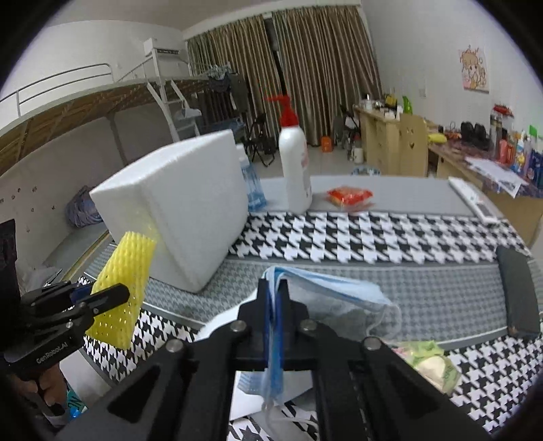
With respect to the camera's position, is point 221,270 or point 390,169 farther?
point 390,169

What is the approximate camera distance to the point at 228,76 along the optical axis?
2389 mm

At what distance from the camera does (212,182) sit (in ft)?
0.775

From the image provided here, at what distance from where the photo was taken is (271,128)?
3.511 metres

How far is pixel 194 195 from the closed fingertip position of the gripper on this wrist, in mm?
140

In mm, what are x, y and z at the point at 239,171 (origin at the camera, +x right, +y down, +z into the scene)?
(-47, -86, 289)

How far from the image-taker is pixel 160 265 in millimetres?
243

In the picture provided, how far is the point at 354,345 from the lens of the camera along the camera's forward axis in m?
0.065

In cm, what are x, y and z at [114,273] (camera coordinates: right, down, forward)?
(-13.3, 3.6, 13.7)

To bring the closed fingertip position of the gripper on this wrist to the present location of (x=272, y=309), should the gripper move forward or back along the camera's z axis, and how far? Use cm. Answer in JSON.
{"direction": "back", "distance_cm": 3.4}

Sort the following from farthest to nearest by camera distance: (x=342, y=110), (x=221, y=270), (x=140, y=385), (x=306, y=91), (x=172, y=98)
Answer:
(x=306, y=91) > (x=342, y=110) > (x=172, y=98) > (x=221, y=270) > (x=140, y=385)

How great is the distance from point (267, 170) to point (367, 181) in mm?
2487

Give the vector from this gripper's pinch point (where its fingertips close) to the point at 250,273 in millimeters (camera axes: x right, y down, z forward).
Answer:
(-29, 19, 138)

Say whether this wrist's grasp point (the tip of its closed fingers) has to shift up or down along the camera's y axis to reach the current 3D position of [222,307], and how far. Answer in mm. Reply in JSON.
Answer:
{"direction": "down", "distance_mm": 54}

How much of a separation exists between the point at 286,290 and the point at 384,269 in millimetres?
187

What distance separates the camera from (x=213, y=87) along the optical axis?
235.1 cm

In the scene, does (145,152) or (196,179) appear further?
(145,152)

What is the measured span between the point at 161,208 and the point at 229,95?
399.3 cm

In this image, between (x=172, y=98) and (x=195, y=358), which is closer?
(x=195, y=358)

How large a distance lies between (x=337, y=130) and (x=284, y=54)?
167.2 centimetres

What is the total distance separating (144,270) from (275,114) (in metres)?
3.843

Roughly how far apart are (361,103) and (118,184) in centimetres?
325.2

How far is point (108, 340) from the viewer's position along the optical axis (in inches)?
4.60

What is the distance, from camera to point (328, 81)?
277.9 centimetres

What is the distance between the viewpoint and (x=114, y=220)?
227 millimetres

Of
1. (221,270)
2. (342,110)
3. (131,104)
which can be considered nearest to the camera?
(221,270)

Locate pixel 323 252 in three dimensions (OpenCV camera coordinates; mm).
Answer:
(69, 29, 274)
